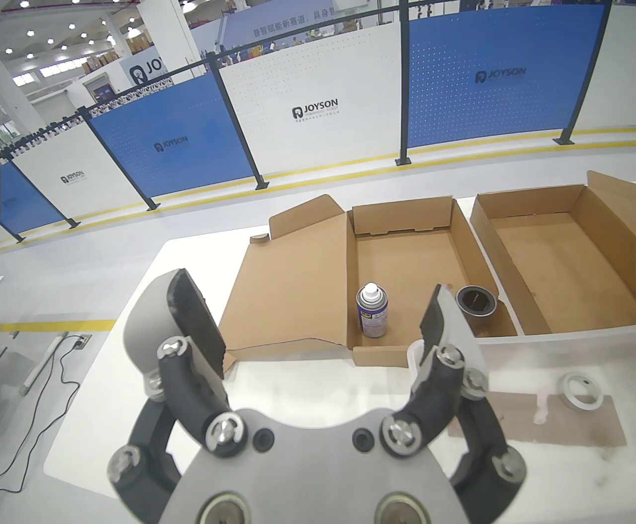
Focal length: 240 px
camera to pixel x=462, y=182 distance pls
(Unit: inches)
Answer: 72.9in
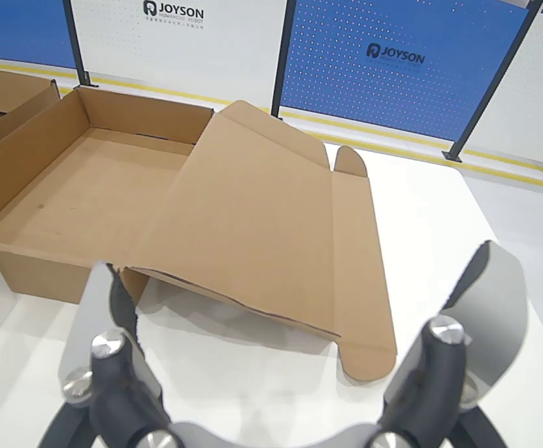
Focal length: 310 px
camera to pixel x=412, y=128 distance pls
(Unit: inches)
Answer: 95.7in
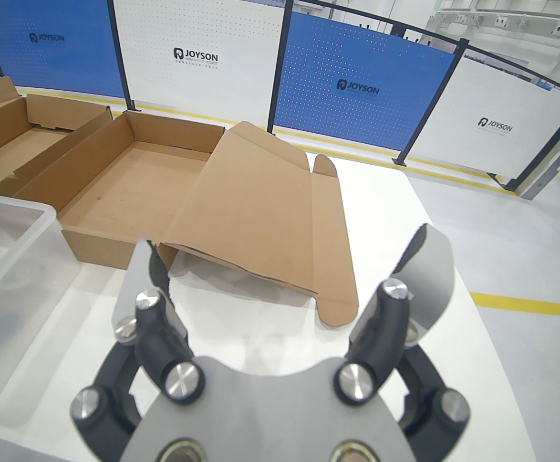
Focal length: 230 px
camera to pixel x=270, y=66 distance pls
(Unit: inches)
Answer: 78.3in
